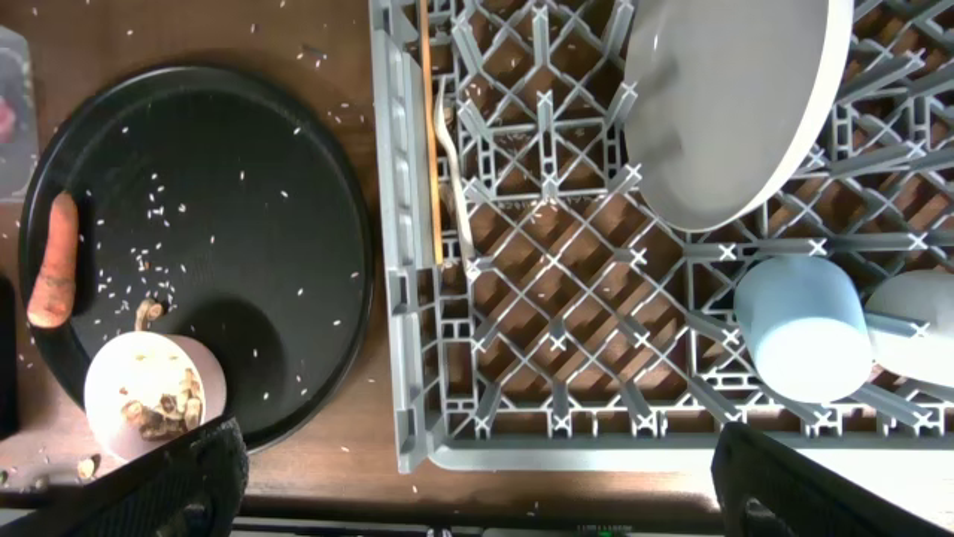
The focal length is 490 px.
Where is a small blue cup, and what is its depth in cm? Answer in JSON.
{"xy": [801, 324], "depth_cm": 28.1}
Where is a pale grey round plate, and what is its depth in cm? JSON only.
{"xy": [722, 103], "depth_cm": 28.8}
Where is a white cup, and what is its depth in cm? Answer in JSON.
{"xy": [920, 294], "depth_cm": 31.6}
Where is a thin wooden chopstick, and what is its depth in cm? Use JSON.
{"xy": [433, 149], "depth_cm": 39.4}
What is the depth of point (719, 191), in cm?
28.1
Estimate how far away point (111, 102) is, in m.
0.454
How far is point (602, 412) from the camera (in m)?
0.398
